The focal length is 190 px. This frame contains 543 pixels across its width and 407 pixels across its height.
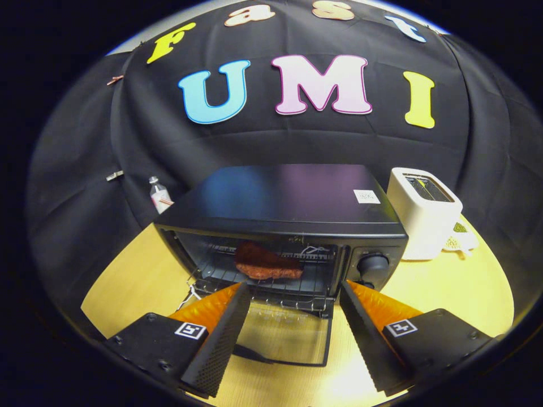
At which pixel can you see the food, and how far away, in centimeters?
[267, 264], 26.7 centimeters

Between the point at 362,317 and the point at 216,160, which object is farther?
the point at 216,160

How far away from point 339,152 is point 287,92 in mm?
323

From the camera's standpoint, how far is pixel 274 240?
0.589 feet

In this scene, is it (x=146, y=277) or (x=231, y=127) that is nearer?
(x=146, y=277)

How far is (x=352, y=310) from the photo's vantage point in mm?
93

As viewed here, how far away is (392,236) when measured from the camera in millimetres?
145

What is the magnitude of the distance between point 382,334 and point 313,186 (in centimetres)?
21.9

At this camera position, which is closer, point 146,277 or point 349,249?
point 349,249

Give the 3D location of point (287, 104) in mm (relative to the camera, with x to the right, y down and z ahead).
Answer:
(46, -409, 578)

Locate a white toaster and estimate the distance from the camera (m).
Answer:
[424, 212], 0.238 m

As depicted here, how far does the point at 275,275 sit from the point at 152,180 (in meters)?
0.499

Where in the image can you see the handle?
(259,354)

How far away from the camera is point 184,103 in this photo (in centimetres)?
62.2

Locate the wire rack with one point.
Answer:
[243, 277]

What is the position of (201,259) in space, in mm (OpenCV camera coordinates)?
(-136, 120, 321)

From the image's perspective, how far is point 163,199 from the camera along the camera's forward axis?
0.518m

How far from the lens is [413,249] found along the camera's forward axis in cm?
28.2

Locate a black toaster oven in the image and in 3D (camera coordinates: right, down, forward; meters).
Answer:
(288,217), at (0.018, 0.017, 0.192)

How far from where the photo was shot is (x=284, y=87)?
0.543 metres

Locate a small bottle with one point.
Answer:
[159, 195]

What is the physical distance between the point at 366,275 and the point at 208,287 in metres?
0.255

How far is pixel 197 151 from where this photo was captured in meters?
0.732
